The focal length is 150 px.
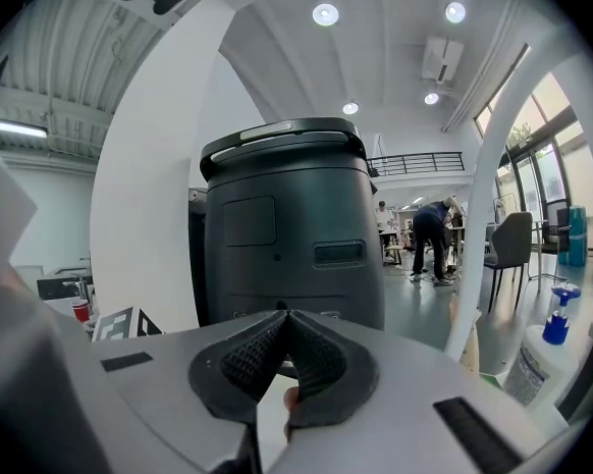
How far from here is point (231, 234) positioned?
1.284 ft

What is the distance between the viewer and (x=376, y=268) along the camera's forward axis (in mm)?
369

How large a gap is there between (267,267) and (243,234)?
0.106 m

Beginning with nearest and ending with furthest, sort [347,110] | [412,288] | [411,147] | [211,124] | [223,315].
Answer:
1. [223,315]
2. [211,124]
3. [412,288]
4. [347,110]
5. [411,147]

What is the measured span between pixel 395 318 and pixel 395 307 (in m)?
0.230

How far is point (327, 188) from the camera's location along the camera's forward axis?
14.36 inches

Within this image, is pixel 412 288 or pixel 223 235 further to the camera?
pixel 412 288

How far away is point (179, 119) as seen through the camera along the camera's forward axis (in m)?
0.320

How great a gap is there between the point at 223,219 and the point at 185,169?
18.9 cm

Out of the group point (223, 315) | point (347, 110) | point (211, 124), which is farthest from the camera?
point (347, 110)

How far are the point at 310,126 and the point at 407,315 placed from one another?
1718mm

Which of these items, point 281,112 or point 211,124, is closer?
point 211,124

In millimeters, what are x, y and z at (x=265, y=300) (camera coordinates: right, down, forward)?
(-78, 161, 371)

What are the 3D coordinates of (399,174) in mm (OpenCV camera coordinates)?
(3940, -2348, 5051)

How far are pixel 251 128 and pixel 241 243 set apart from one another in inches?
11.34

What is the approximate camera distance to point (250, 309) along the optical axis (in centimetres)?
37.9

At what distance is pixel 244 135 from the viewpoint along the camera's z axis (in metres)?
0.322

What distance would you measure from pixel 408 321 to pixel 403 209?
7298 millimetres

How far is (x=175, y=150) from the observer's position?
324 millimetres

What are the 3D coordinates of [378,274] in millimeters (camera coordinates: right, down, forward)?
(215, 98, 374)

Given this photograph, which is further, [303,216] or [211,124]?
[211,124]

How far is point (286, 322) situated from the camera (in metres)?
0.103

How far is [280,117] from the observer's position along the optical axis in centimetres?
536.1
